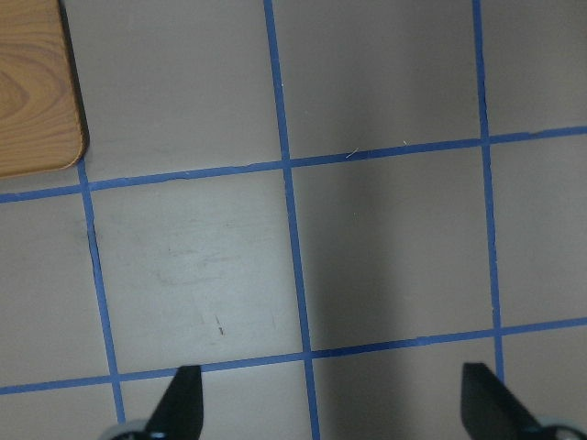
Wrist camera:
**Question:** Between the spot at (244,291) and the spot at (358,319), how far is it, in mm? Format: JSON
**Answer:** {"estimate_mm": 146}

**Question:** Camera-to-spot at (312,192) range, in mm? Format: JSON
**Answer:** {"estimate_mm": 513}

**Question:** Estimate the distance that separates the spot at (435,300) and the spot at (312,192). Use mm. Format: JSON
**Answer:** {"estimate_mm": 204}

**Question:** Estimate how far from the lens the spot at (57,304) is. Use mm. Format: JSON
**Answer:** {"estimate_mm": 518}

**Question:** At what distance from the camera does the spot at (146,301) appear, in mm? Format: JSON
**Answer:** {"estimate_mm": 521}

**Question:** How far does the camera sit from the spot at (358,319), in mm? Format: JSON
**Answer:** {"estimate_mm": 529}

**Question:** Work out how far the spot at (272,71) is from the camera's viewpoint. Use mm. Format: JSON
**Answer:** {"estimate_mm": 498}

**Question:** What is the depth value of the spot at (244,291), in mm? Format: JSON
**Answer:** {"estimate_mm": 523}

